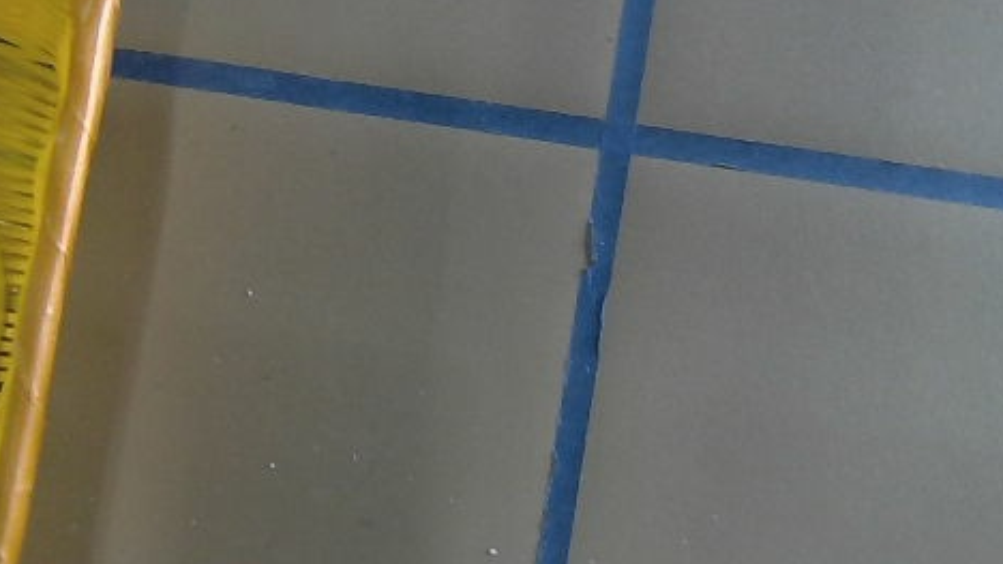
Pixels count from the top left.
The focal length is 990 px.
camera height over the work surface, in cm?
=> 32.8
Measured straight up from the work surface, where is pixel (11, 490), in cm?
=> 6.4
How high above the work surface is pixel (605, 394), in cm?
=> 0.0
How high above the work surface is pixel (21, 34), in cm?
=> 1.6
